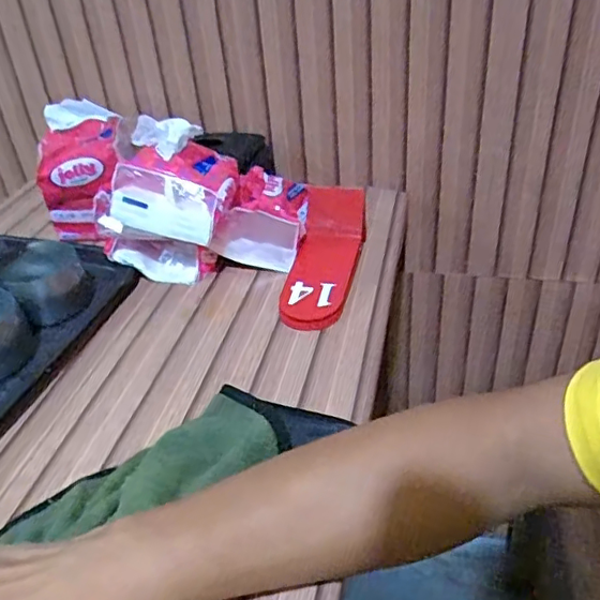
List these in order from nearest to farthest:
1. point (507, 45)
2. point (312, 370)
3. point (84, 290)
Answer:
point (312, 370), point (84, 290), point (507, 45)

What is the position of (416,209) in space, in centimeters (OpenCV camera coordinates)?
(15.2, -11.9, 78.9)

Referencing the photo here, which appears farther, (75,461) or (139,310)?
(139,310)

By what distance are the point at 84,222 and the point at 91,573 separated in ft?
1.58

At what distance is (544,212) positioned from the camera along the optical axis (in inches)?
31.31

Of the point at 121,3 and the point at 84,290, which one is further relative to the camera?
the point at 121,3

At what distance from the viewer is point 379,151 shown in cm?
75.2

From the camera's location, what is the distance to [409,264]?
0.83 meters

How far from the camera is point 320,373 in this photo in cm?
49.7

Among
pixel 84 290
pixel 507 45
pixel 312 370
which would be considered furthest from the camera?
pixel 507 45

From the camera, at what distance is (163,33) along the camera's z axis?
73.0 cm

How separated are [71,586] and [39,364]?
29.4cm

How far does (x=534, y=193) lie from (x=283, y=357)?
1.484 ft

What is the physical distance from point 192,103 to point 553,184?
1.558 feet

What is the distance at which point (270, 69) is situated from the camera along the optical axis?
0.72 m

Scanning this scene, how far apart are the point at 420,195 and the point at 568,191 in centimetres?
18.9

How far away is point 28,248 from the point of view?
0.61 metres

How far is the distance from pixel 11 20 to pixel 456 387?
0.79m

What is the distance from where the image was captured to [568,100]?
2.312 ft

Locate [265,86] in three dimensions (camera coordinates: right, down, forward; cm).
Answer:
(-4.3, -26.3, 73.9)

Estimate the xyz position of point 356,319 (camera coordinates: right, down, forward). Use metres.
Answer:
(0.052, 0.018, 0.551)

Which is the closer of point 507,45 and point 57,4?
point 57,4

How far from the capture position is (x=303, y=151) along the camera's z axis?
77.6cm
